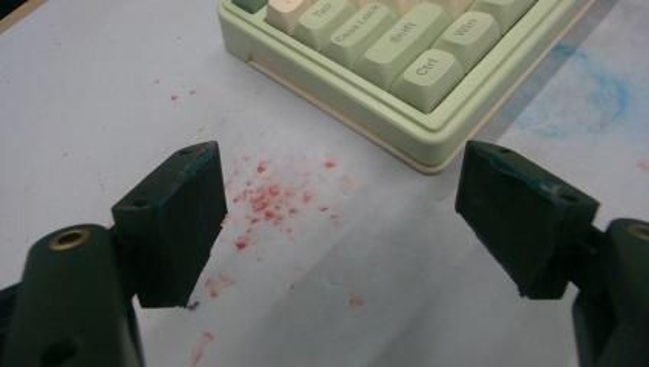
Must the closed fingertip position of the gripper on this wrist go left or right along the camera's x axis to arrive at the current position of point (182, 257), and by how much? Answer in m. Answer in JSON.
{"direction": "left", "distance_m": 0.039}

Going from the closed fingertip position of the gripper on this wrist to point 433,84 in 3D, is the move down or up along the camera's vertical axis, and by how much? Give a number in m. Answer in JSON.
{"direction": "up", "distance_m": 0.030}

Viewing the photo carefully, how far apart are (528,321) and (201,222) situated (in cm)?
10.1

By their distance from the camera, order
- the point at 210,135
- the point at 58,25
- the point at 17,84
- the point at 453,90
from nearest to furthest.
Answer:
the point at 453,90 < the point at 210,135 < the point at 17,84 < the point at 58,25

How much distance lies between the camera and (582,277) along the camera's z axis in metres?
0.070

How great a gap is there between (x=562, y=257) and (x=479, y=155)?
3.2 cm

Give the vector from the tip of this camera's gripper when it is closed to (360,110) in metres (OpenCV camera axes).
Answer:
(0.010, -0.025, 0.026)

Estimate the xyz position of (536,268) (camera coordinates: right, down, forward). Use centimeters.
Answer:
(4.9, 1.9, 7.6)

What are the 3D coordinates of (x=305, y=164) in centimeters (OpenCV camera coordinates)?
(-0.9, -0.9, 14.8)

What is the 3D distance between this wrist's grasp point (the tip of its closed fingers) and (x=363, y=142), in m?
0.042

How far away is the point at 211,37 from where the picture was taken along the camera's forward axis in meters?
0.212

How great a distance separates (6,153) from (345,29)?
0.223 metres

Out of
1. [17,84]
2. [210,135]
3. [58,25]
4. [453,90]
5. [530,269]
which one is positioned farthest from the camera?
[58,25]

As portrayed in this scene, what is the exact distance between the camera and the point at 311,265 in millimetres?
126

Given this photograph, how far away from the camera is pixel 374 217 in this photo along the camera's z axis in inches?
5.06

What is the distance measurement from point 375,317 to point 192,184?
73mm

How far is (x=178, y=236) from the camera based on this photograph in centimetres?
7.7

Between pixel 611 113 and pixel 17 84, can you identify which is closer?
pixel 611 113

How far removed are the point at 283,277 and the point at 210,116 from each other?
9.9 cm

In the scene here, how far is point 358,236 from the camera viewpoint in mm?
127

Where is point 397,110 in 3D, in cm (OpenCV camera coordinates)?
(2.7, -2.7, 12.2)

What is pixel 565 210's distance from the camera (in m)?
0.069

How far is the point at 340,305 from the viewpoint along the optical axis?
116 millimetres

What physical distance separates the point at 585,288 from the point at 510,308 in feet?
0.128

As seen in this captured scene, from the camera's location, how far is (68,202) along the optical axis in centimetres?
17.3

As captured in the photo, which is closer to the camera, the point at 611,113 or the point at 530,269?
the point at 530,269
